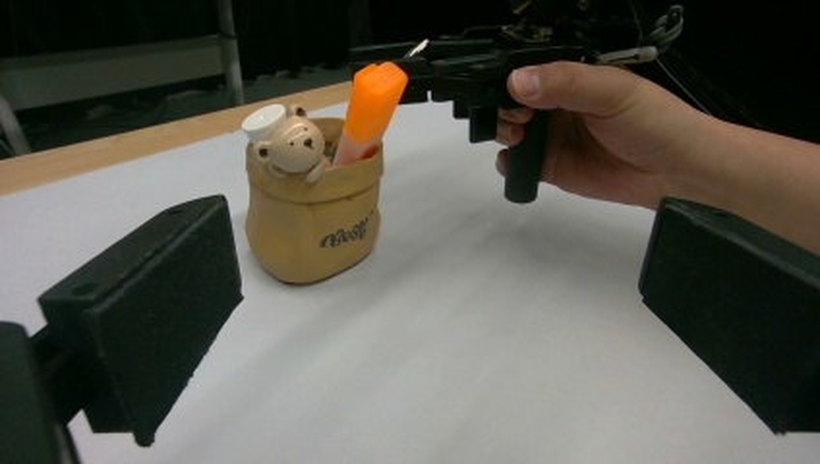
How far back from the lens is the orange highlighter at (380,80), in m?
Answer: approximately 0.19 m
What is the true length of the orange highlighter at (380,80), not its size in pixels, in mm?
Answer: approximately 58 mm
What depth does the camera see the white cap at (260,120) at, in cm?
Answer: approximately 22 cm
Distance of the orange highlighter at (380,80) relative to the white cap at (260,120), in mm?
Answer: approximately 70 mm
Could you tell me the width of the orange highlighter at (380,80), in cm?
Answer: approximately 2 cm
